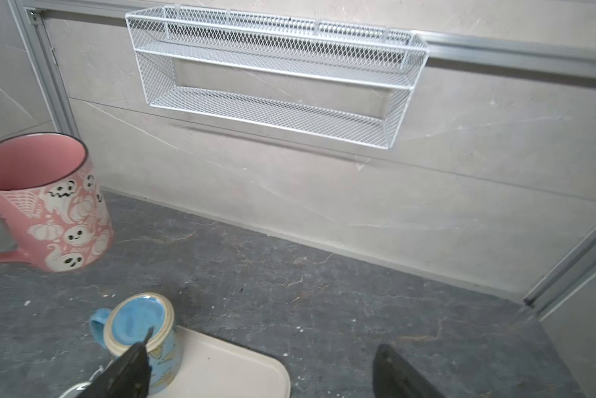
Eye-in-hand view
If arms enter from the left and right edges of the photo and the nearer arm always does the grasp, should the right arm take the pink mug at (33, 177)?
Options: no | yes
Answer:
no
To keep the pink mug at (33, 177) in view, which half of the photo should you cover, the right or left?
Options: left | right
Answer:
right
